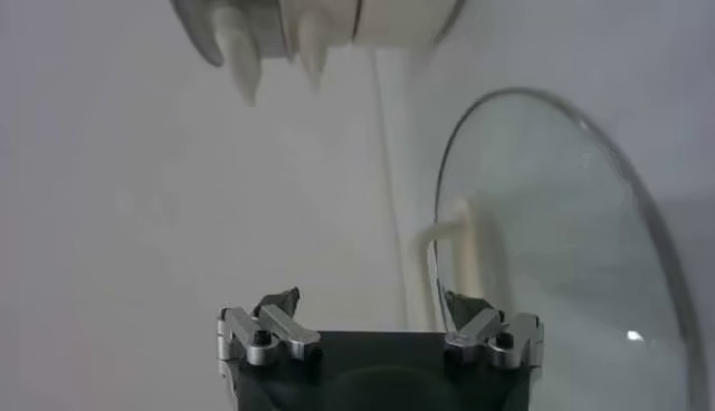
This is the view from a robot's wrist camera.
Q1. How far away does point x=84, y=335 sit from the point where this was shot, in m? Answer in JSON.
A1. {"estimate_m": 0.560}

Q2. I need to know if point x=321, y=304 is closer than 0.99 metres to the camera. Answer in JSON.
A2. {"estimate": true}

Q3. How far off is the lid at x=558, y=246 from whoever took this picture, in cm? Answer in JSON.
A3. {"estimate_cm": 23.1}

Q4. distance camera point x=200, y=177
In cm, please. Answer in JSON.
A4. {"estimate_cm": 61.0}

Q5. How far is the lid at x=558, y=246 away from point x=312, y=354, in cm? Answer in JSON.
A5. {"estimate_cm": 16.9}

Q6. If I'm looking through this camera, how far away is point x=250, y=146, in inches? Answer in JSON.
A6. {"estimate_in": 24.7}

